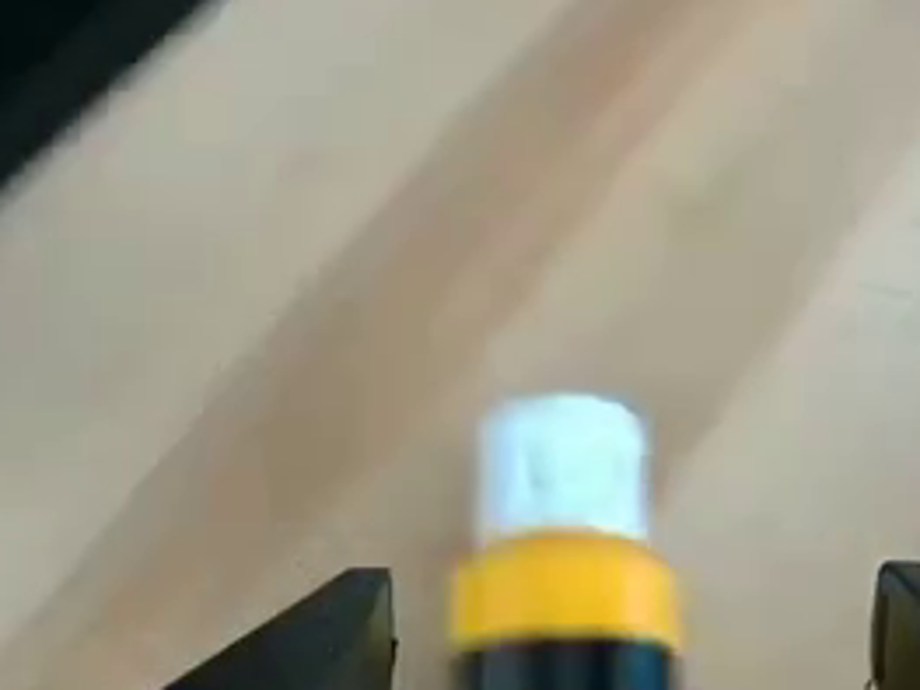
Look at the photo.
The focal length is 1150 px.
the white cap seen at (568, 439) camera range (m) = 0.168
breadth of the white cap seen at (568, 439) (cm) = 2.4
